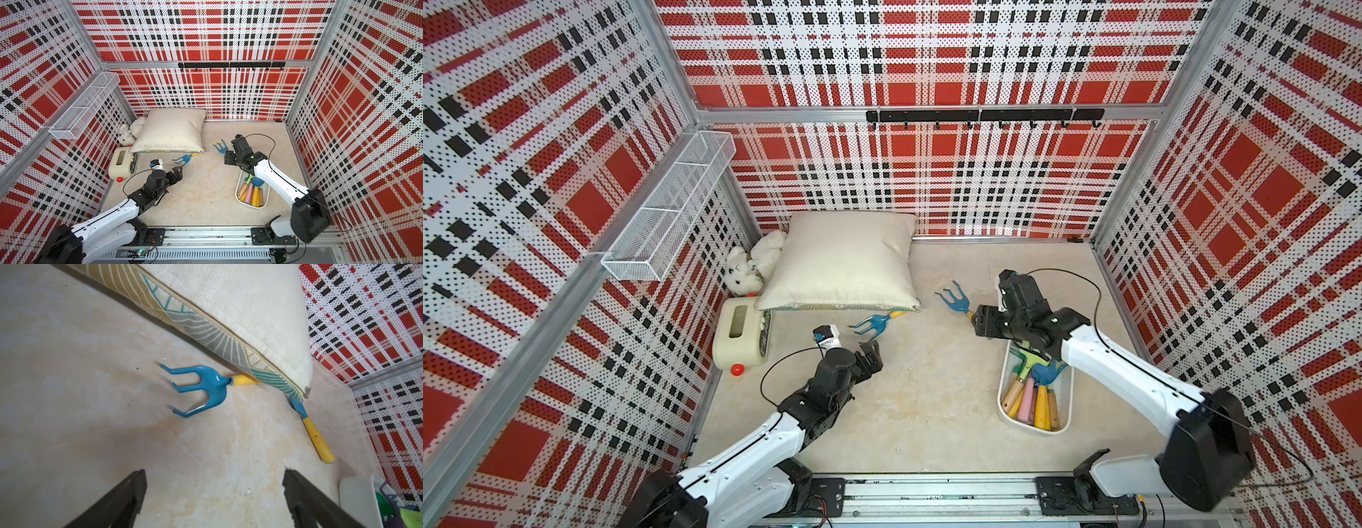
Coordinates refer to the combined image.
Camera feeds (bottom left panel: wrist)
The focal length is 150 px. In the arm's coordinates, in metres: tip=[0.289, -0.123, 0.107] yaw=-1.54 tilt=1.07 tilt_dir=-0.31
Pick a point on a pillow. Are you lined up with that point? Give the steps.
Pillow: at (251, 309)
Spot straight below the gripper: (167, 479)
Error right in the image ≈ 0.029 m
Error up in the image ≈ 0.148 m
Image right, in the arm's axes = (cos(yaw), sin(yaw)) = (cos(-1.54), sin(-1.54)) = (0.031, -1.000)
Image up, in the arm's axes = (-sin(yaw), cos(yaw)) = (1.000, 0.031)
Move = error right × image right + error up × image up = 0.029 × (0.031, -1.000) + 0.148 × (1.000, 0.031) = (0.149, -0.024) m
Goal = tip + move = (0.289, -0.123) + (0.149, -0.024) = (0.438, -0.147) m
Distance to move = √(0.149² + (-0.024)²) = 0.151 m
Lined up (within 0.02 m)? 0.151 ≥ 0.02, so no
